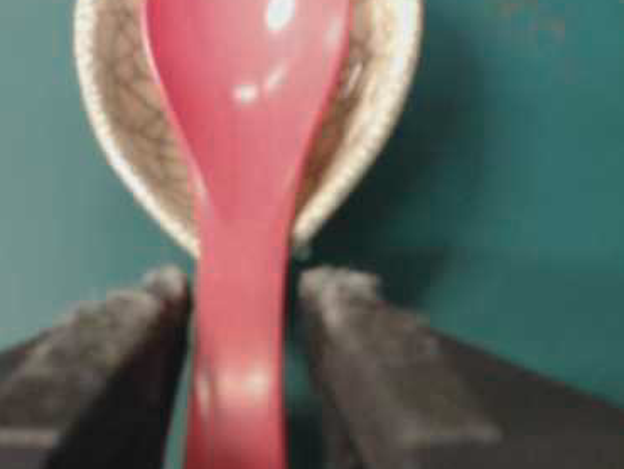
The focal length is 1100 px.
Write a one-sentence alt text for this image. A pinkish-red spoon rests over a crackled off-white dish on a teal surface, with its handle between two dark gripper fingers.
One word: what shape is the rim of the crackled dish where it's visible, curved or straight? Curved
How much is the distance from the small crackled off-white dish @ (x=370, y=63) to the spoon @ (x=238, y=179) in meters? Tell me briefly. That's roughly 0.038 m.
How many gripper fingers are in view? There are two gripper fingers in view.
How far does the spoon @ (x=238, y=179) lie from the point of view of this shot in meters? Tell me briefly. 0.190 m, roughly.
